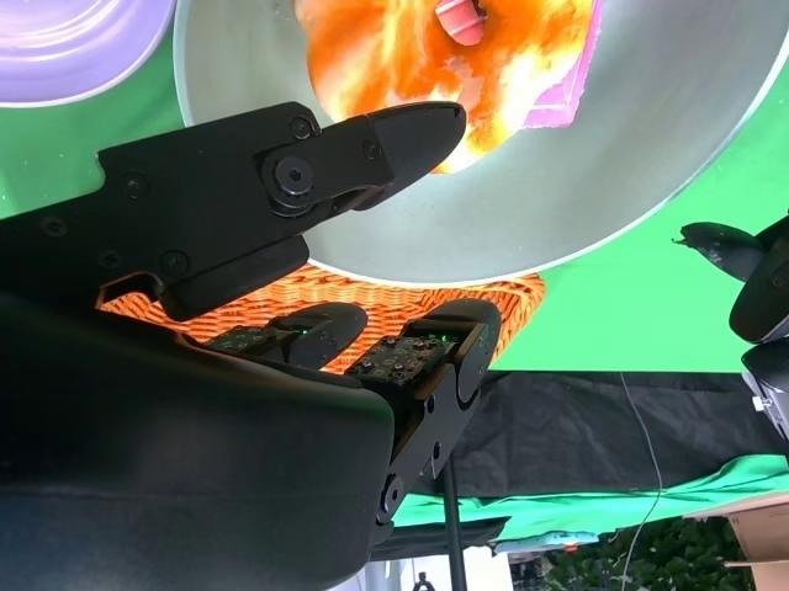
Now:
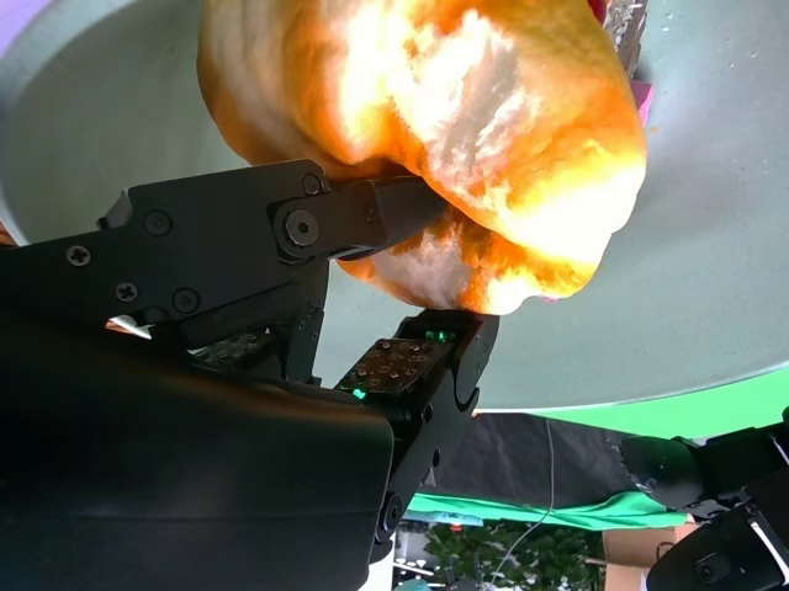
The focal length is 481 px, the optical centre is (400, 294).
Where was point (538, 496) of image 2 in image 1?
[643, 478]
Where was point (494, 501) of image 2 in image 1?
[599, 491]
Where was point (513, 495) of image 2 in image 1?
[616, 481]
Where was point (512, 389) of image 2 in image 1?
[558, 248]
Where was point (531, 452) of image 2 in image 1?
[624, 434]
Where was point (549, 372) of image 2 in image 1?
[584, 223]
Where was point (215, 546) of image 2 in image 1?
on the gripper
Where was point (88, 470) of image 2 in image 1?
on the gripper
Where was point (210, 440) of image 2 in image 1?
on the gripper
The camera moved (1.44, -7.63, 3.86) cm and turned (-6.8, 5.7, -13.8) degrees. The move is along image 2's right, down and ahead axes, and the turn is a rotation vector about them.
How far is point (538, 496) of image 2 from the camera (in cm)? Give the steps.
Same point in image 1: (643, 478)
Lens distortion: small
Corrected for the turn = (643, 478) rotated by (6.8, -5.7, 13.8) degrees = (538, 452)
Disparity in y = 452 - 496 = -44 px
Pixels from centre = 452 - 294 = 158 px
Depth = (focal length * move down - pixels from centre * move ahead) / disparity = (481 * (-7.63) - 158 * 3.86) / (-44) = (-3670.03 - 609.88) / (-44) = -4279.91 / (-44) = 97.3 cm
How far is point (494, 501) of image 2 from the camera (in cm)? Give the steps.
Same point in image 1: (599, 491)
Lens distortion: small
Corrected for the turn = (599, 491) rotated by (6.8, -5.7, 13.8) degrees = (496, 455)
Disparity in y = 455 - 501 = -46 px
Pixels from centre = 455 - 294 = 161 px
Depth = (focal length * move down - pixels from centre * move ahead) / disparity = (481 * (-7.63) - 161 * 3.86) / (-46) = (-3670.03 - 621.46) / (-46) = -4291.49 / (-46) = 93.3 cm
